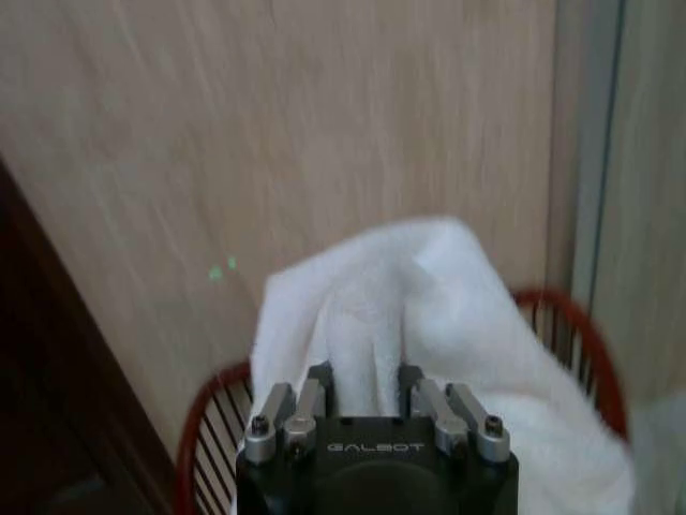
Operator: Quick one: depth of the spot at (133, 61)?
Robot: 29.2 centimetres
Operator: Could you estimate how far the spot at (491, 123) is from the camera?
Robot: 36.2 centimetres
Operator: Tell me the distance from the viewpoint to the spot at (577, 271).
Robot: 38.5 centimetres
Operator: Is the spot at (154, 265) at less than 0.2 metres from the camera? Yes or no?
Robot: no
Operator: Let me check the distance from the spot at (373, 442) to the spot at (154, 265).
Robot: 31.1 centimetres
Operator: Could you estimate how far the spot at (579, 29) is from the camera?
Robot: 30.9 centimetres
